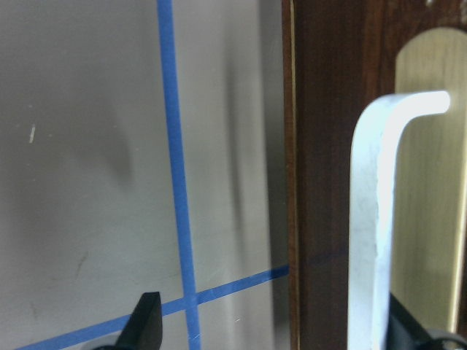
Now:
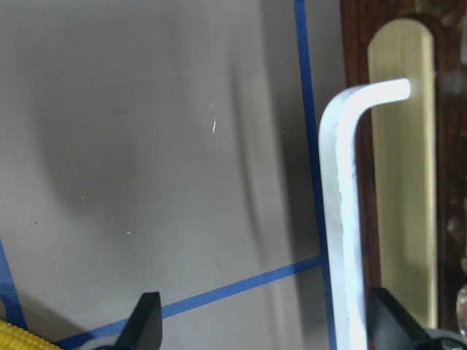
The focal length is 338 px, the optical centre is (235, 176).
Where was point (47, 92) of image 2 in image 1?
out of view
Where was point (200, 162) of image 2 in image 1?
[10, 180]
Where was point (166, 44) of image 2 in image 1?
out of view
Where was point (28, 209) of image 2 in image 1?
out of view
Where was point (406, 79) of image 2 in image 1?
moved
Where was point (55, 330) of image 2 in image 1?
out of view
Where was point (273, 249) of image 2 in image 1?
[118, 292]
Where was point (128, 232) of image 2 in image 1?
out of view
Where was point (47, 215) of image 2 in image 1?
out of view
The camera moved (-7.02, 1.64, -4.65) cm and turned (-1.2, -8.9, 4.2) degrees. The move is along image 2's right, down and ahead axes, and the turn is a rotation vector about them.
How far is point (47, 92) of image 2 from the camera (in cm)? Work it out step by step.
In image 1: out of view, so can't triangulate
Depth ≈ 21.5 cm
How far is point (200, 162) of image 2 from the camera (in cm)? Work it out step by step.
In image 1: (10, 180)
Lens distortion: small
Without the rotation = (10, 180) rotated by (1.2, 8.9, -4.2) degrees = (80, 186)
Disparity in x = 80 − 200 = -120 px
Pixels from centre = 80 − 235 = -155 px
Depth = (focal length × move right − pixels from centre × move ahead) ÷ disparity = (338 × (-7.02) − (-155) × (-4.65)) ÷ (-120) = (-2372.76 − 720.75) ÷ (-120) = -3093.51 ÷ (-120) = 25.8 cm
